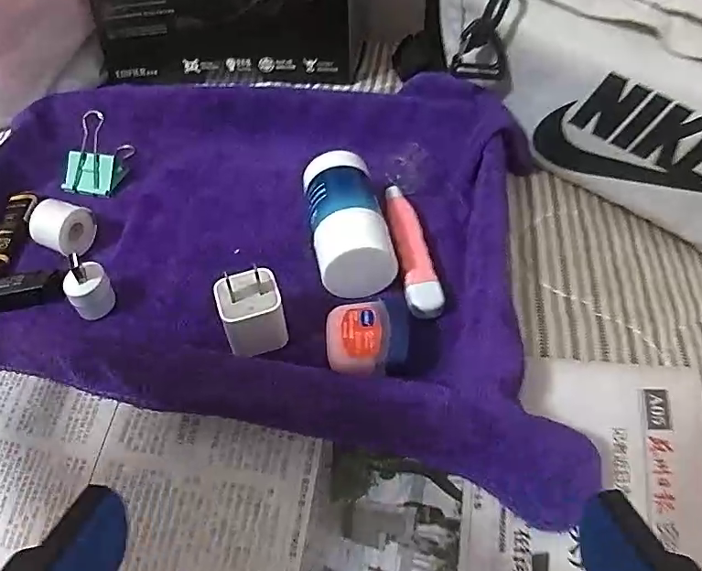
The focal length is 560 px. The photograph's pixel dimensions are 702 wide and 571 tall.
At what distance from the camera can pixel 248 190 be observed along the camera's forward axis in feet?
1.08

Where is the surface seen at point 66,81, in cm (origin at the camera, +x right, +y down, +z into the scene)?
(-24.3, -17.9, 41.8)

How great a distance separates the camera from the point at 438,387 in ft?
0.66

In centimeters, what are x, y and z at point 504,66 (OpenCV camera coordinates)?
(8.8, -12.8, 29.9)

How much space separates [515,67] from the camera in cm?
29.6

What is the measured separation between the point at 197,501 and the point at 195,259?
133 mm

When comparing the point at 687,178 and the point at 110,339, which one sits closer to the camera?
the point at 110,339

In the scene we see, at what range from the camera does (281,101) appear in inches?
13.67

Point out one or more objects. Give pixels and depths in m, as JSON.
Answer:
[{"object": "white-and-blue bottle", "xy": [348, 225], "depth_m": 0.256}, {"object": "pink tube", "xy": [414, 253], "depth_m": 0.276}, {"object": "white wall charger", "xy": [249, 312], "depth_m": 0.234}, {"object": "small pink jar", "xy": [357, 337], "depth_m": 0.234}]

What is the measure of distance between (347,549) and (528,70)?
26.3cm

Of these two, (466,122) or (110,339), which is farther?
(466,122)

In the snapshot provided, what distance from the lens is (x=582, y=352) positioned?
0.25m

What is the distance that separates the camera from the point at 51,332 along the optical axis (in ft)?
0.73

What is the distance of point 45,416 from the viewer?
23.8cm

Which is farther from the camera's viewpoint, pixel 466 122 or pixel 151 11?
pixel 151 11

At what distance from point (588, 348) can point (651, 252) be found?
0.302 ft

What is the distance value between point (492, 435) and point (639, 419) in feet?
0.27

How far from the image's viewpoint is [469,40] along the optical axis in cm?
29.3
